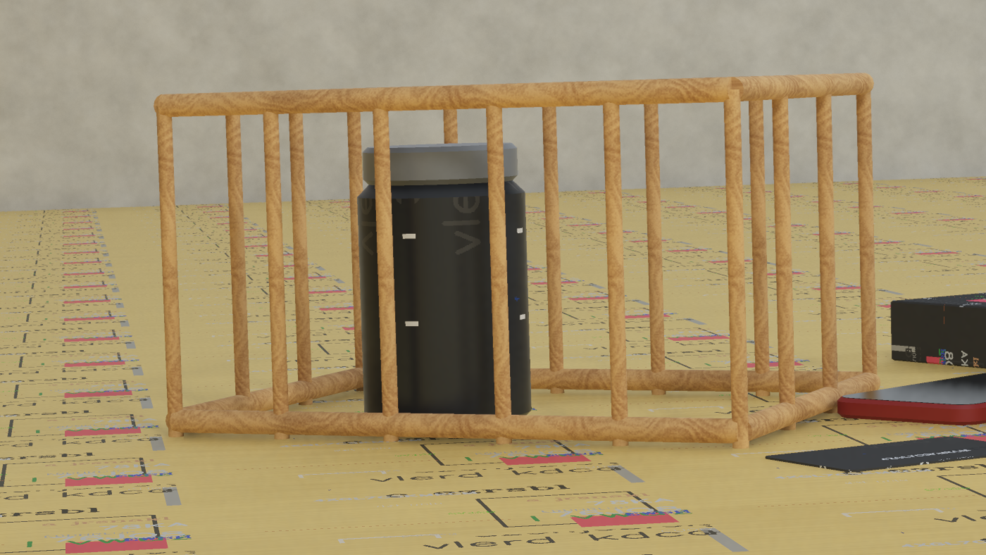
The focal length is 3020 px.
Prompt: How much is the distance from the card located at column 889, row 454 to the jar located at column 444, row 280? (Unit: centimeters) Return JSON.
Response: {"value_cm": 20.2}

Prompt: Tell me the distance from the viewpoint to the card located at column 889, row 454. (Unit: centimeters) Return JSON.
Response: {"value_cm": 109.2}

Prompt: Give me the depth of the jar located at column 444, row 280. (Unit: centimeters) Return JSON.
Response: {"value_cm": 119.4}

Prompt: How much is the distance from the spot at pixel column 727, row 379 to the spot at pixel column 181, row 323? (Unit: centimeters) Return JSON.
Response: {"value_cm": 58.4}

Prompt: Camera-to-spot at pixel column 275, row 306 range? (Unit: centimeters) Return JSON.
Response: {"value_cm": 120.1}

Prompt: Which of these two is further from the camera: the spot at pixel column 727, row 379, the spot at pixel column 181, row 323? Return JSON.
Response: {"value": "spot at pixel column 181, row 323"}

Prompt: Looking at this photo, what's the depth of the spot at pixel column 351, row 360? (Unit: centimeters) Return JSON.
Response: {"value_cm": 153.9}

